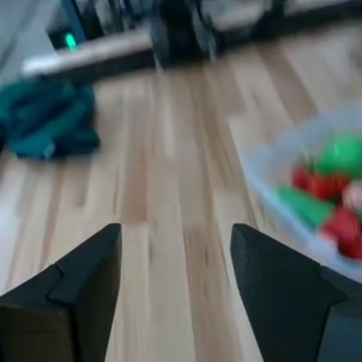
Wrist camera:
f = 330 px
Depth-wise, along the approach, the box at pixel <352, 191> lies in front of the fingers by 22 centimeters.
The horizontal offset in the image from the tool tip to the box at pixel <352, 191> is 20 centimeters right.
